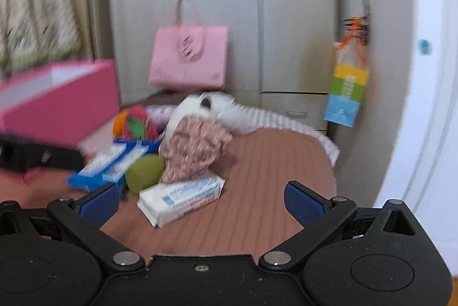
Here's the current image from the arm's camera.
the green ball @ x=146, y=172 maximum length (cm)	5.0
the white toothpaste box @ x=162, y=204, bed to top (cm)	2.3
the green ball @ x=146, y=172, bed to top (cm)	3.4
